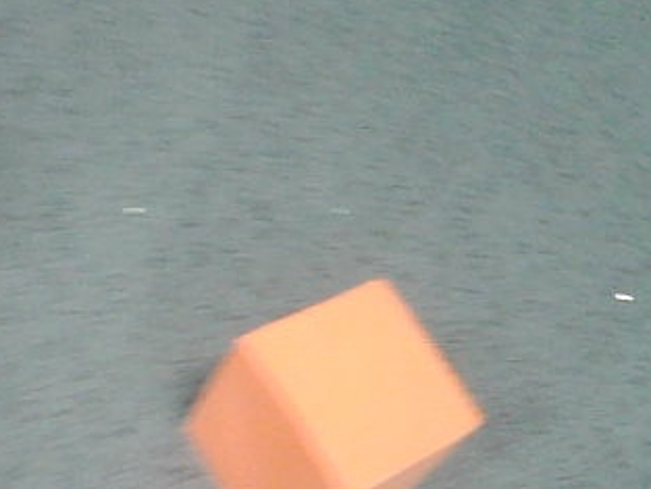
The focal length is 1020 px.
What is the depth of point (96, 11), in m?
0.454
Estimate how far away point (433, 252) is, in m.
0.433
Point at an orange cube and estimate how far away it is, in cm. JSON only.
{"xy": [333, 404], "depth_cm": 30.1}
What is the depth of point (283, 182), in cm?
43.1
